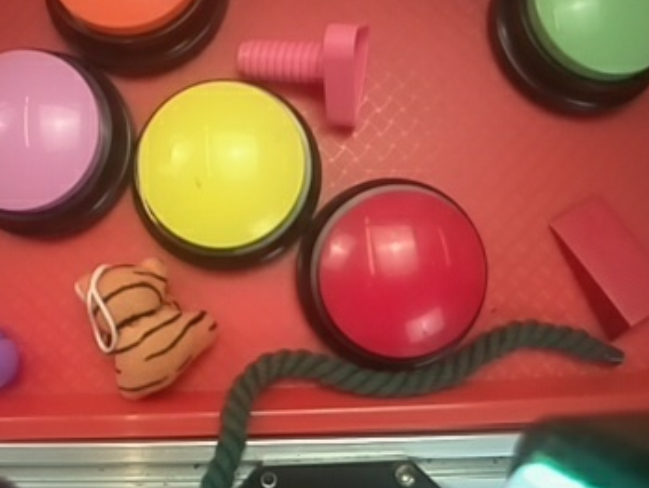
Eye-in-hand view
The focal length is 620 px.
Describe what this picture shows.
Several colourful domed buttons with black bases sit on a red surface alongside a small striped plush toy, a pink bolt-shaped piece, a red angled piece and a dark green rope.

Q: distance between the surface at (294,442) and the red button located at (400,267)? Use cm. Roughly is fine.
approximately 9 cm

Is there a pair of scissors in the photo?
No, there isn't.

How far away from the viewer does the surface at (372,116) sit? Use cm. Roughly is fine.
approximately 30 cm

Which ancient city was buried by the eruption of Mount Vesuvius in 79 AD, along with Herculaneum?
Pompeii

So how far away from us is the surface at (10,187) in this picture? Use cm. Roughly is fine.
approximately 26 cm

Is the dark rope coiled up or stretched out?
The rope is stretched out in a wavy line.

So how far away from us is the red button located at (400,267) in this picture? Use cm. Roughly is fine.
approximately 26 cm

